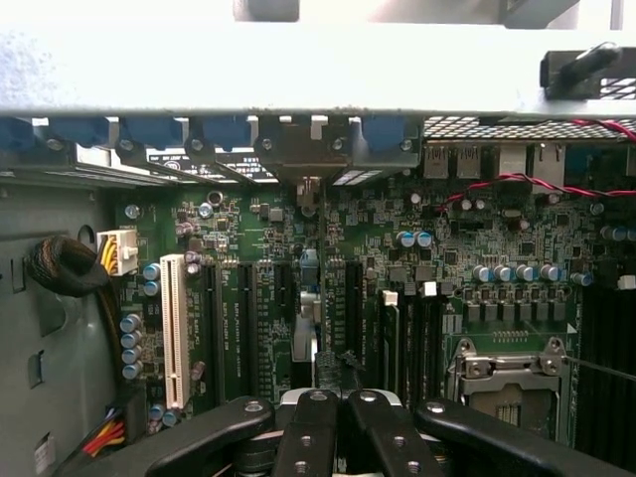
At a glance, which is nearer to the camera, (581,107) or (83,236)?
(581,107)

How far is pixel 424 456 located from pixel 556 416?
21.4 centimetres

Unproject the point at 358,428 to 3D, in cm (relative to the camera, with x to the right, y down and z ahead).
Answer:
(1.0, 4.6, 9.5)

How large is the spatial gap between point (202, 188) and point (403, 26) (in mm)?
171

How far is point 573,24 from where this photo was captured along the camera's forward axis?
0.780 feet

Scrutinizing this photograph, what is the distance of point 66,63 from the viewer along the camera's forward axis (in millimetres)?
72

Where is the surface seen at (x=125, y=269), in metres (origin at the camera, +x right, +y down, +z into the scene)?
(-0.102, 0.014, 0.208)

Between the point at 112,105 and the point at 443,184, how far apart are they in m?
0.184

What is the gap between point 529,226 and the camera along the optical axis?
22.9 cm

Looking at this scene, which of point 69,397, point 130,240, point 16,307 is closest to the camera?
point 16,307

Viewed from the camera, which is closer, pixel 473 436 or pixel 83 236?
pixel 473 436

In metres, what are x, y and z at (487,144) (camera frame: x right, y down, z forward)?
(0.086, -0.050, 0.198)

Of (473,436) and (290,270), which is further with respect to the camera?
(290,270)

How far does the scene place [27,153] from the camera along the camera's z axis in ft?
0.368

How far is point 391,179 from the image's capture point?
0.734ft

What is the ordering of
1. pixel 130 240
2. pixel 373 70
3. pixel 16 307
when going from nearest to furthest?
pixel 373 70, pixel 16 307, pixel 130 240

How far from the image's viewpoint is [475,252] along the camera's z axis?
229 millimetres

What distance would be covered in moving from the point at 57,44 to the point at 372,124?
0.232 feet

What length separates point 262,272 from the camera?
0.744ft

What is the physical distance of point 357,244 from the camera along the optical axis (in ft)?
0.746

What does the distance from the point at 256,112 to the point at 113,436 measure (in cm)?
20.1

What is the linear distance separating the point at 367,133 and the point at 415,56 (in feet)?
0.112

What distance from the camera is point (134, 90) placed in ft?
0.240
